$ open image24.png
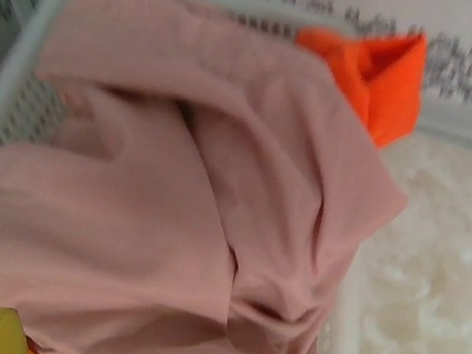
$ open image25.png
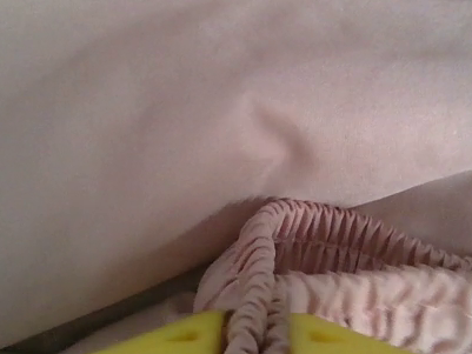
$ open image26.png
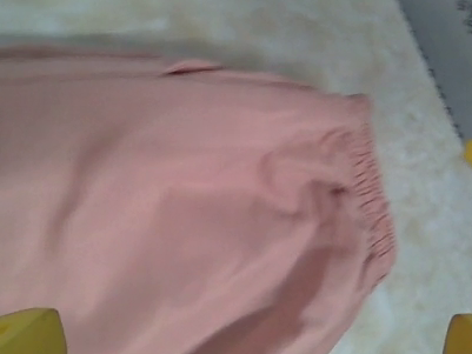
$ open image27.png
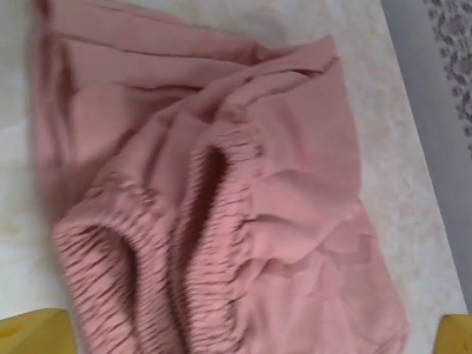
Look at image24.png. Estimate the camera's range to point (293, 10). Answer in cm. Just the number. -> 40.3
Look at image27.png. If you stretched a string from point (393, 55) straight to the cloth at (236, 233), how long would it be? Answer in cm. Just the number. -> 47.5
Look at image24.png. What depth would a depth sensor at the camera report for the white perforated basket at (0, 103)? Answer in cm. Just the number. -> 31.9
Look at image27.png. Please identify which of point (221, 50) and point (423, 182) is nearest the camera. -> point (221, 50)
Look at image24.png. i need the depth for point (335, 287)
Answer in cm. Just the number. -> 25.0
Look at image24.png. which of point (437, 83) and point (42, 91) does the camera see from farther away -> point (437, 83)
